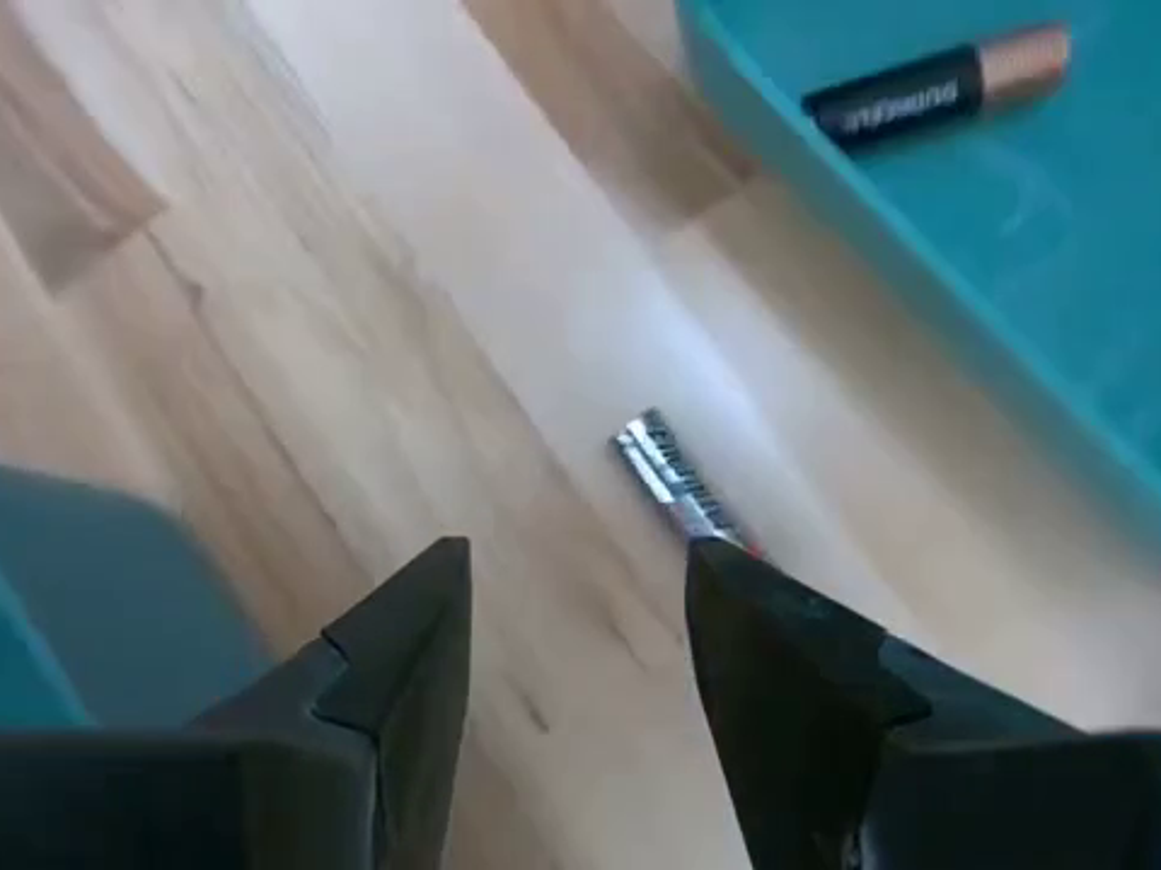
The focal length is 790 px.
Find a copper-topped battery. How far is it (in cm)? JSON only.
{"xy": [992, 73], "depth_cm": 15.2}
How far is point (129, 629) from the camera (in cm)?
14.2
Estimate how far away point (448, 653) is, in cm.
8.4
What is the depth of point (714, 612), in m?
0.092
